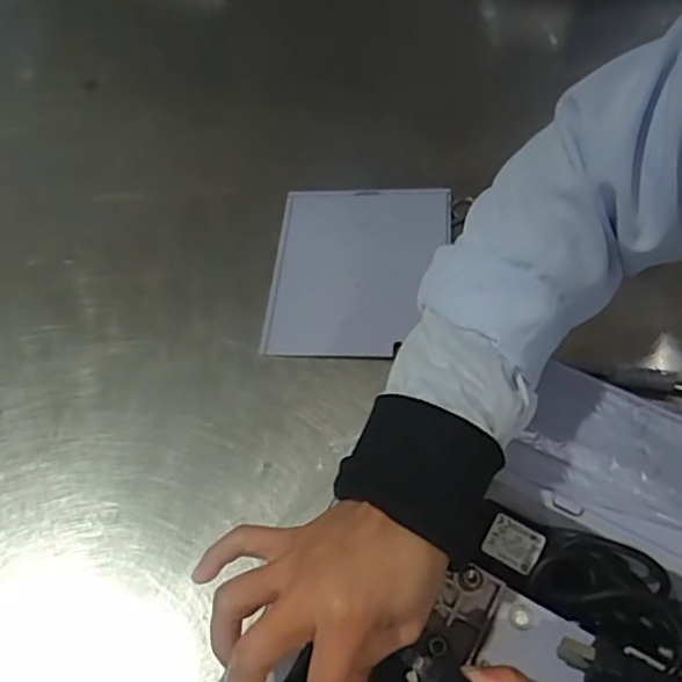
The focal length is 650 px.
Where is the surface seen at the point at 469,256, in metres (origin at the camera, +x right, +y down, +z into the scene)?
(0.069, -0.045, 0.347)

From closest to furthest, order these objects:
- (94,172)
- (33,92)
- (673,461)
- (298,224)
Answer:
1. (673,461)
2. (298,224)
3. (94,172)
4. (33,92)

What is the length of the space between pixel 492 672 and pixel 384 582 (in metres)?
0.081

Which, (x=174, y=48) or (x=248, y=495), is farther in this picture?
(x=174, y=48)

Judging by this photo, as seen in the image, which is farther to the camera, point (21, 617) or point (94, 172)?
point (94, 172)

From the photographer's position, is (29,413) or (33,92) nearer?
(29,413)

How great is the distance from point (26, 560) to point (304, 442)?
0.230 metres

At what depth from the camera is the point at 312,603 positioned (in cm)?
27.7

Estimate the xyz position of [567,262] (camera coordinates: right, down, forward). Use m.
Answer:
(0.118, -0.041, 0.335)

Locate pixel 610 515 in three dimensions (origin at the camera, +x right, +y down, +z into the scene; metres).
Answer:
(0.154, 0.100, 0.370)

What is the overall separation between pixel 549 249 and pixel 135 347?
15.73 inches

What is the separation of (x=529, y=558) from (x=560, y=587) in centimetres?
2.2

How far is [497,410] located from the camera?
322mm

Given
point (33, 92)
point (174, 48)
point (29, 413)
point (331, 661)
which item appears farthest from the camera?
point (174, 48)

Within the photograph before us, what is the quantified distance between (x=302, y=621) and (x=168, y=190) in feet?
1.881

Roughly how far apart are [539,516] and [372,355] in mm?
225

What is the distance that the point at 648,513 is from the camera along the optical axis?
369 millimetres

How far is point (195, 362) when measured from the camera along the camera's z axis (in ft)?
1.916

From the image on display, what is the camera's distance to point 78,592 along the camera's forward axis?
48.0cm

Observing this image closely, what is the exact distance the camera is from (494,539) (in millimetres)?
382

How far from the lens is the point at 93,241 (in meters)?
0.665

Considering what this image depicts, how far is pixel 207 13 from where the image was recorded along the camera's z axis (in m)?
1.246

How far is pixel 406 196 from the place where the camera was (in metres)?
0.662
